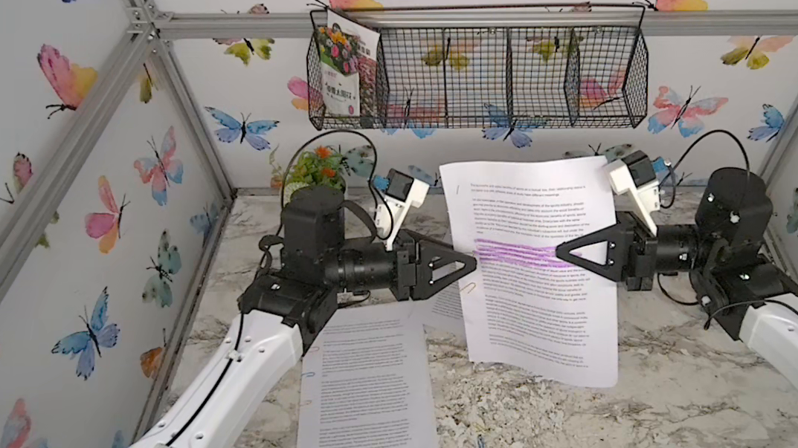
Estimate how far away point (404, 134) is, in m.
1.164
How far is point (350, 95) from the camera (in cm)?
93.4
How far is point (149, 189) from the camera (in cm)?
100.8
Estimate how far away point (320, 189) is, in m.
0.620
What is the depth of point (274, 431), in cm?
90.0
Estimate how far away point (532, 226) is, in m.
0.655
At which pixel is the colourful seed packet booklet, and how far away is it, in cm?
(341, 59), 91.6 cm
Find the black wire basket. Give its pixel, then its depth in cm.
(426, 67), 100.1 cm
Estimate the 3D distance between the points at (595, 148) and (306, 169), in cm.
59.7
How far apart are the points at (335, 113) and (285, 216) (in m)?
0.446
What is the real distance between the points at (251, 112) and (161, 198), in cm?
23.9
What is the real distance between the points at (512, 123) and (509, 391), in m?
0.536
